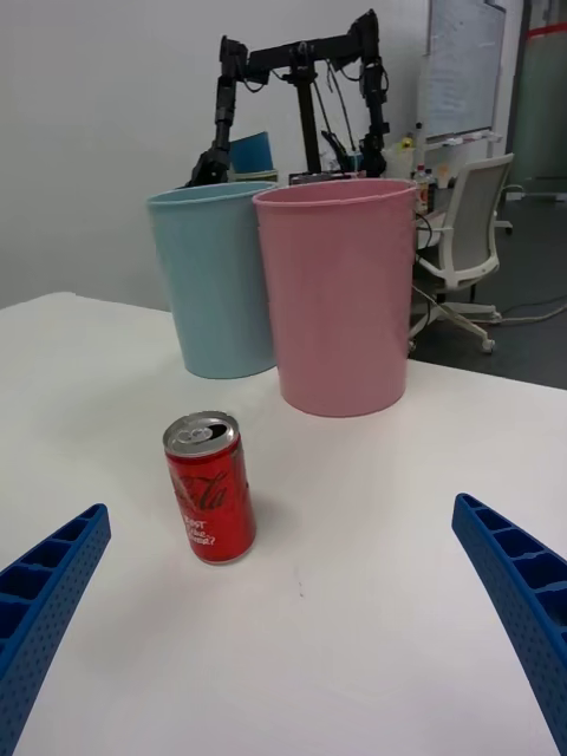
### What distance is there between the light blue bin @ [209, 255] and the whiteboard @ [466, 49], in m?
About 3.951m.

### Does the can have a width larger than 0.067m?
Nope.

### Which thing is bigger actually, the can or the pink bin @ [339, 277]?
The pink bin.

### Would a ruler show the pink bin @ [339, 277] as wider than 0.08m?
Yep.

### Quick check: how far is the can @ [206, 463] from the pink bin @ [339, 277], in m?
About 0.219m.

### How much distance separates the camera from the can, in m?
About 0.298m.

